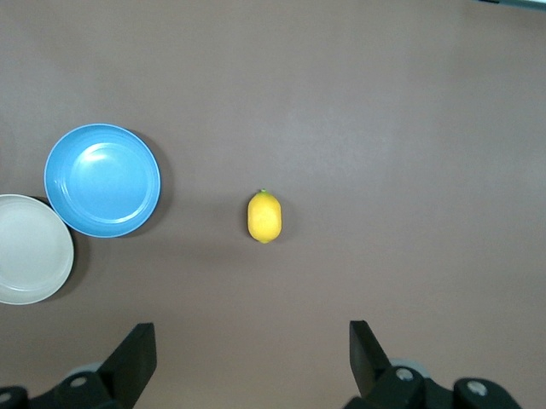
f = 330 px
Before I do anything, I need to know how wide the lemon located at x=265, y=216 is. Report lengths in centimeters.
That'd be about 5.9 centimeters.
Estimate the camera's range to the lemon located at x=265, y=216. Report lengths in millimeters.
Roughly 544 millimeters from the viewpoint.
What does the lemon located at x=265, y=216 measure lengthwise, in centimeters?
About 9.0 centimeters, I think.
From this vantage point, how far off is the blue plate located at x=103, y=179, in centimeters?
Estimated at 58.4 centimeters.
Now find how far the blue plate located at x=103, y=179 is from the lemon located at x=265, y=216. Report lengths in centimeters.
Looks like 29.9 centimeters.
